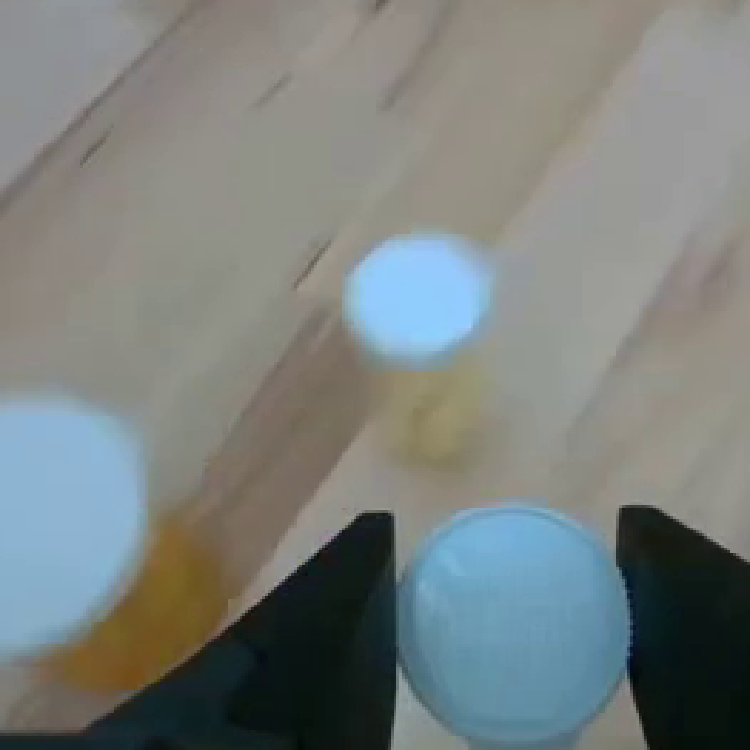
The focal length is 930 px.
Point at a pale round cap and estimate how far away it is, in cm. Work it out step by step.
Pixel: (7, 534)
Opposite edges: (9, 397), (9, 657)
Size in pixels = 657 − 397 = 260 px
Physical size ≈ 4.4 cm
Depth = focal length × physical size ÷ size in pixels = 930 × 4.4 ÷ 260 = 15.7 cm
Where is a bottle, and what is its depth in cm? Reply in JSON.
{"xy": [420, 283], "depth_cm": 17.4}
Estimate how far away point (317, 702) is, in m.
0.064
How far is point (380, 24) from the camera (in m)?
0.292
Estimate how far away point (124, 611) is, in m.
0.172
